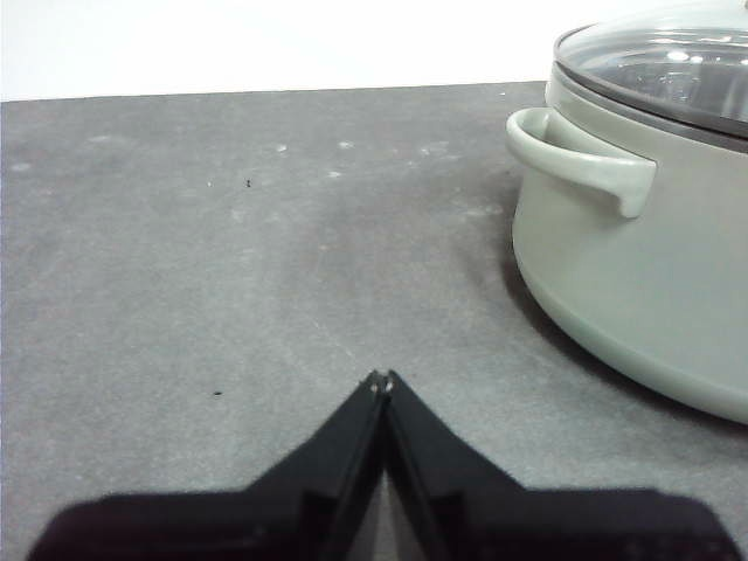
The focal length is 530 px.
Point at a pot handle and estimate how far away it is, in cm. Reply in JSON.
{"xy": [596, 164], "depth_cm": 20.4}
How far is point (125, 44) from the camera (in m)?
0.639
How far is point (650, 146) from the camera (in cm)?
20.5
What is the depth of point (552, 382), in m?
0.276
